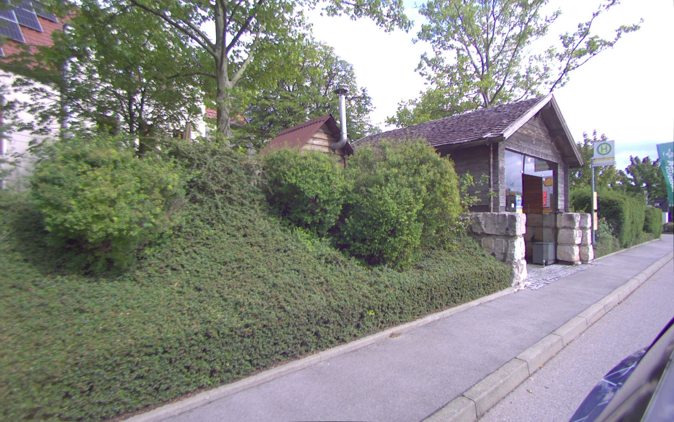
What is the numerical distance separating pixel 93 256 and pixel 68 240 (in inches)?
8.2

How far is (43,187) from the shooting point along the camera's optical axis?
230 centimetres

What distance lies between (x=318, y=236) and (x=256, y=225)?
1.02 m

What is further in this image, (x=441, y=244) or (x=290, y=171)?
(x=441, y=244)

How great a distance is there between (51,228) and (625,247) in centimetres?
1526

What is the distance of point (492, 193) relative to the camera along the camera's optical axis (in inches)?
241

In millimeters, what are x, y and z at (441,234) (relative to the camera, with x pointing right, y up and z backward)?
(1892, -464, -6047)

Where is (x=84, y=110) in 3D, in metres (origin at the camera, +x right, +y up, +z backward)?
(-7.43, 2.78, -10.41)

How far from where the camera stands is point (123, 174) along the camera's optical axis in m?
2.59

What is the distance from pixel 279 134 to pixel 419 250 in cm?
323

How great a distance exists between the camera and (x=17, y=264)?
2.37 meters

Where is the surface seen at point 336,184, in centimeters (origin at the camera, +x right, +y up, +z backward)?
(5, 26, -419)

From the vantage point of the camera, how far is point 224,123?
8611 mm

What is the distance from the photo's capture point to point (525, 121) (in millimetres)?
7541

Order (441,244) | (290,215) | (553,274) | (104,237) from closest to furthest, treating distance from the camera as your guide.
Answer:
(104,237) → (290,215) → (441,244) → (553,274)

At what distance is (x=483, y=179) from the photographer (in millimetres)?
5816

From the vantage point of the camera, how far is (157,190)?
2.74m

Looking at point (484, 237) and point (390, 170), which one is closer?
point (390, 170)

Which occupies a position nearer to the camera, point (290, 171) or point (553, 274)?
point (290, 171)

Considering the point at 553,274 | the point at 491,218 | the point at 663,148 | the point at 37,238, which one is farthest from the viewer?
the point at 663,148

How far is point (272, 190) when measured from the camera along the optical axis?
4434mm

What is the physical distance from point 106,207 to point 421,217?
3.60 metres

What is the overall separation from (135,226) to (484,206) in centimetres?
603
